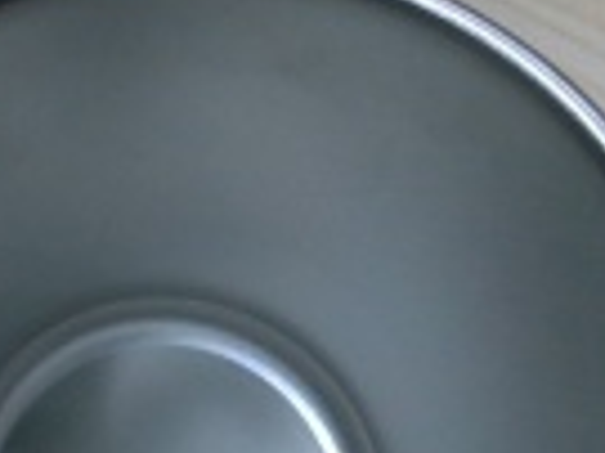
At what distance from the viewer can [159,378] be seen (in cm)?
11.8

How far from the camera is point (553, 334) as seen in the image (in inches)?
3.84

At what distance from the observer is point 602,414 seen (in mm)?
94

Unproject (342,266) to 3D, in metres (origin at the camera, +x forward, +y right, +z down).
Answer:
(0.109, 0.004, 0.004)

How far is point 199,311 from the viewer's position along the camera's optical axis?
0.120m

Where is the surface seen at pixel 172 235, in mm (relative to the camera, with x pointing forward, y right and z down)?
(111, -15, 1)

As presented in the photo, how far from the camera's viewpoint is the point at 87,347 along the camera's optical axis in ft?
0.383

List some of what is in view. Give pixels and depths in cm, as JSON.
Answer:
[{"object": "steel mug", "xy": [203, 387], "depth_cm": 11.9}]

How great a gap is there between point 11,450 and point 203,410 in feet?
0.077

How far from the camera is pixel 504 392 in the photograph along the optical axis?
0.101 meters

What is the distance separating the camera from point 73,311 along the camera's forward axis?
0.373ft

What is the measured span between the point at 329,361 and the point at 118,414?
26mm

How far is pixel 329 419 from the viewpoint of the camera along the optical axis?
0.384 ft
